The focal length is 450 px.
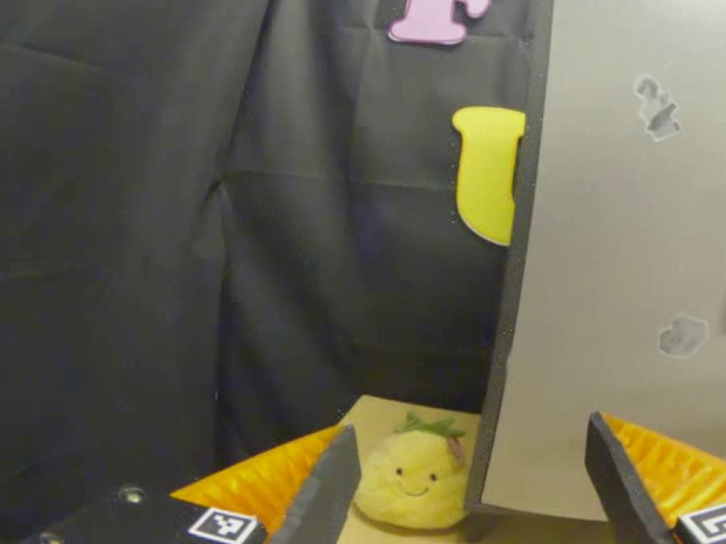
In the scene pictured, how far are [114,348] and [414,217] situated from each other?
754 mm

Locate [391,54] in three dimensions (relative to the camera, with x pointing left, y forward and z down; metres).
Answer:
(-0.047, 0.942, -0.594)

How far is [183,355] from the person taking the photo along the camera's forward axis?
1.00 meters

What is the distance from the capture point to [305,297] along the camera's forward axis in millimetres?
1109

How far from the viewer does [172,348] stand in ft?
3.17

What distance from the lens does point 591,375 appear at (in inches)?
15.00

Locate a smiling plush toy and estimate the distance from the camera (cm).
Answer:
(411,478), 63.7 cm

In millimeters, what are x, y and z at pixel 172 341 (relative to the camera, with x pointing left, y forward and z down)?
(455, 964, 197)

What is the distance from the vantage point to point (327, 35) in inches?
38.55

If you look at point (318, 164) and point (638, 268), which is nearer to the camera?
point (638, 268)

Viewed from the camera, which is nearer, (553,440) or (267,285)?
(553,440)

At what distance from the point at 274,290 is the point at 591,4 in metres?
1.01

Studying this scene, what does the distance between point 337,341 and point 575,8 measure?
979 millimetres

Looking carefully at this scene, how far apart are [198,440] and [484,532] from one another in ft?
2.63

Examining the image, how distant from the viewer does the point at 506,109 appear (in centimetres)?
87.6

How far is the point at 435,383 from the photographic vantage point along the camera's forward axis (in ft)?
3.52

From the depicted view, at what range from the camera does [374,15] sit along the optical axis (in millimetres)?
937

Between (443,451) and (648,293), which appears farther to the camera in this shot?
(443,451)
